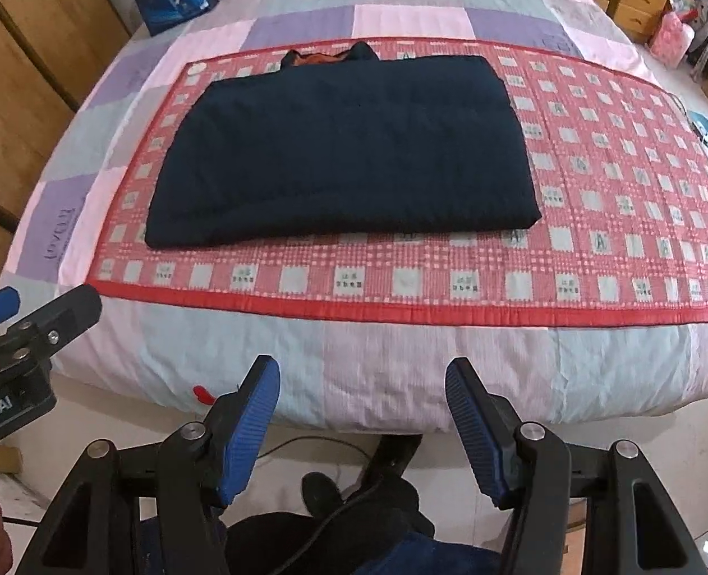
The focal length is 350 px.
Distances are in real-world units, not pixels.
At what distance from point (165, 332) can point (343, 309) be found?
0.30 metres

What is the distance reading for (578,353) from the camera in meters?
0.43

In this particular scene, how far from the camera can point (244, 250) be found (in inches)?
20.80

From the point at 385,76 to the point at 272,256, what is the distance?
1.348ft

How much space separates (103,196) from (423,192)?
2.365 ft

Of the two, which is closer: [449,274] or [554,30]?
[449,274]

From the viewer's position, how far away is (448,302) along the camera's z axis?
0.47 meters

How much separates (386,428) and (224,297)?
0.32 metres

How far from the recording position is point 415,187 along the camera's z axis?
51.1 centimetres

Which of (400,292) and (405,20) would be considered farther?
(405,20)

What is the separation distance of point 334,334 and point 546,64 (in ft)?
2.68

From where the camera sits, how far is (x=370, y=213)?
19.81 inches

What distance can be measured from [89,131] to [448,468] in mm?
1459

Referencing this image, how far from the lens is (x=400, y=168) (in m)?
0.52

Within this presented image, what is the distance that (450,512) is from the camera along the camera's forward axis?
30.79 inches

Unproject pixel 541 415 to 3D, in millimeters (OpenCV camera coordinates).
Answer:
(276, 192, 430)

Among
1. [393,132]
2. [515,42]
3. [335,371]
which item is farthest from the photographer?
[515,42]

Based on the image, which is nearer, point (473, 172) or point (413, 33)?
point (473, 172)

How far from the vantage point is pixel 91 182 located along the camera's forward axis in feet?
2.19

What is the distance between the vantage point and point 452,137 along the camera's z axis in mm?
530

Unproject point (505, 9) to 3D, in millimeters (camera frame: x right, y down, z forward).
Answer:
(460, -855, 724)

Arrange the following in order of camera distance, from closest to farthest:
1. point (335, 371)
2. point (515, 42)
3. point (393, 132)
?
point (335, 371), point (393, 132), point (515, 42)

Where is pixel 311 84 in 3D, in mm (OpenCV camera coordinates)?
(-87, -394, 586)
